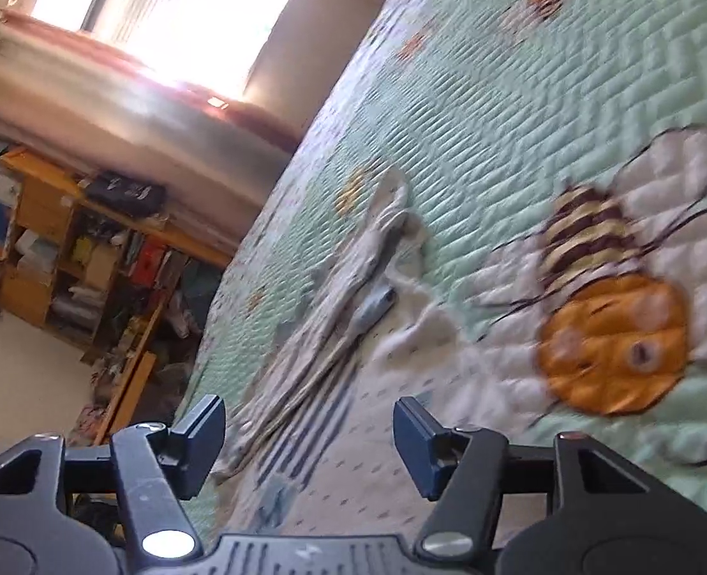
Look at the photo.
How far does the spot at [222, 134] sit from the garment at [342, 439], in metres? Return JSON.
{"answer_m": 2.36}

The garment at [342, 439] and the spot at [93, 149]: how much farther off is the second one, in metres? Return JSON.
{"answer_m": 1.99}

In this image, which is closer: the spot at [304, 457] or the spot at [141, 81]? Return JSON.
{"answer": "spot at [304, 457]"}

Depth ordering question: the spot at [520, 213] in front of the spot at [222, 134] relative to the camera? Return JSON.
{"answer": true}

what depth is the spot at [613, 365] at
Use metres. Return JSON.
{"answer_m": 0.15}

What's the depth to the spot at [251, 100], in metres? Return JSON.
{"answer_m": 2.36}

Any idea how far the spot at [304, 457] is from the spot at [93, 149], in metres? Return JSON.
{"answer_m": 2.56}

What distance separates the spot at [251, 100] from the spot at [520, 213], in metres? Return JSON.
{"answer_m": 2.39}

